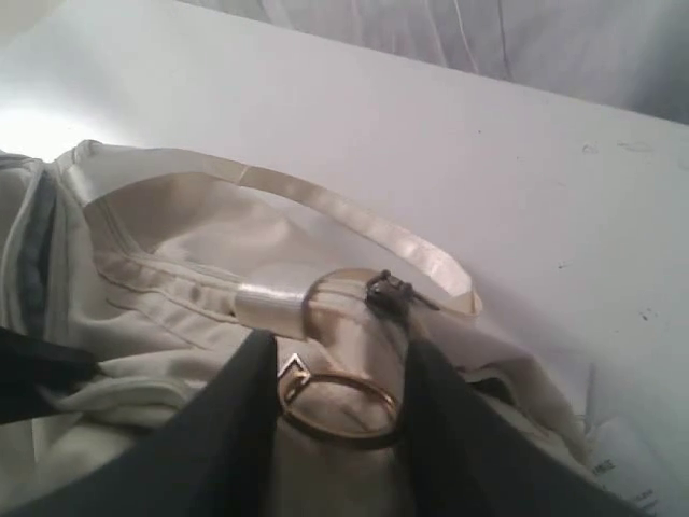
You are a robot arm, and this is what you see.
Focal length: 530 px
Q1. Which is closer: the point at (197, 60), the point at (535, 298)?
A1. The point at (535, 298)

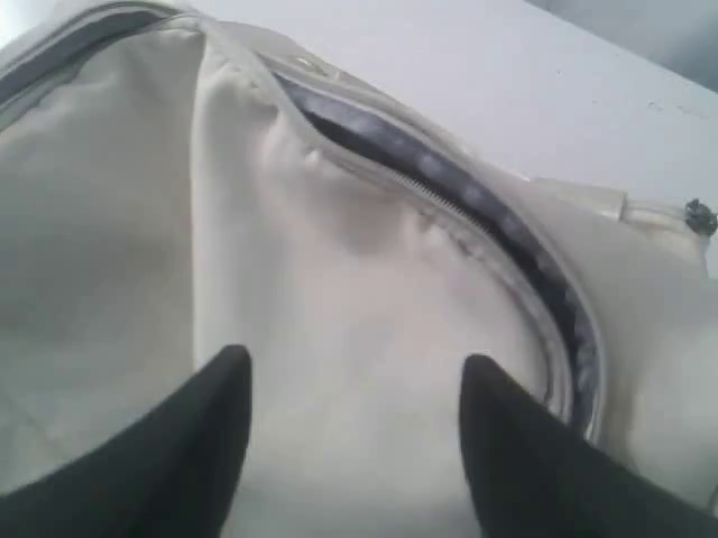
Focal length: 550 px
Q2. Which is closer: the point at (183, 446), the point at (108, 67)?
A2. The point at (183, 446)

